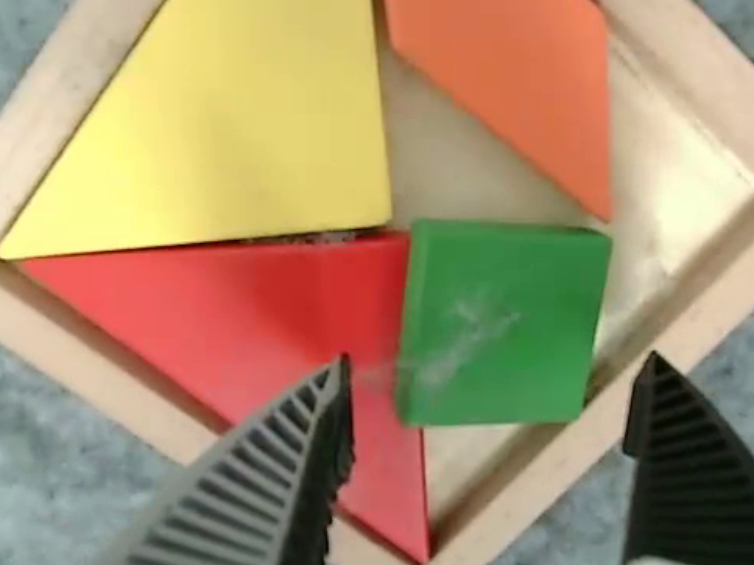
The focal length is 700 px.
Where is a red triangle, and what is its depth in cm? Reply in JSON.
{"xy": [229, 322], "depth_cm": 13.0}
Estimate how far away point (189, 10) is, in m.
0.112
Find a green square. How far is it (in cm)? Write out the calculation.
Location: (500, 322)
Edge pixels: (491, 424), (511, 224)
Span in the image = sqrt((511 - 491)**2 + (424 - 224)**2) = 201 px
Real span ~ 3.8 cm
Distance = focal length * real span / span in the image = 700 * 3.8 / 201 = 13.2 cm
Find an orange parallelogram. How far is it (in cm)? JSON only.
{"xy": [500, 49], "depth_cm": 11.4}
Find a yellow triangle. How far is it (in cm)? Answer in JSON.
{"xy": [229, 101], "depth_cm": 11.7}
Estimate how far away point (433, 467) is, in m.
0.144
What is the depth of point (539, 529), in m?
0.148
